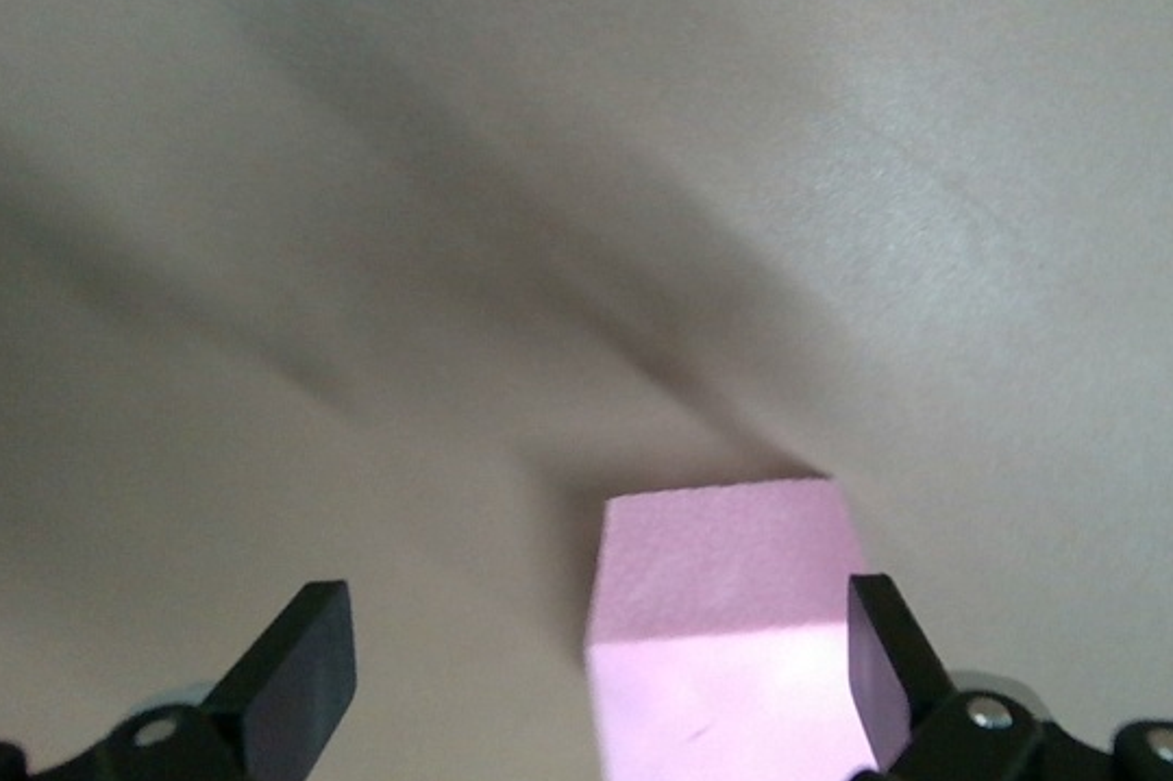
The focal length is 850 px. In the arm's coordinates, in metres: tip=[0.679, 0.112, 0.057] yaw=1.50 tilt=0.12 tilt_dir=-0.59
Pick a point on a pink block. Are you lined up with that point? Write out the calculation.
Pink block: pixel (723, 640)
Going straight down, the gripper lands at: (628, 459)
Gap right in the picture ≈ 0.024 m
Gap up in the picture ≈ -0.012 m
Picture right, in the arm's axes = (cos(yaw), sin(yaw)) = (cos(1.50), sin(1.50)) = (0.071, 0.997)
Picture up, in the arm's axes = (-sin(yaw), cos(yaw)) = (-0.997, 0.071)
Move = gap right × picture right + gap up × picture up = 0.024 × (0.071, 0.997) + (-0.012) × (-0.997, 0.071) = (0.014, 0.023) m
New position = tip + move = (0.679, 0.112) + (0.014, 0.023) = (0.693, 0.135) m
Distance to move = √(0.014² + 0.023²) = 0.027 m
Lined up (within 0.02 m)? 0.027 ≥ 0.02, so no
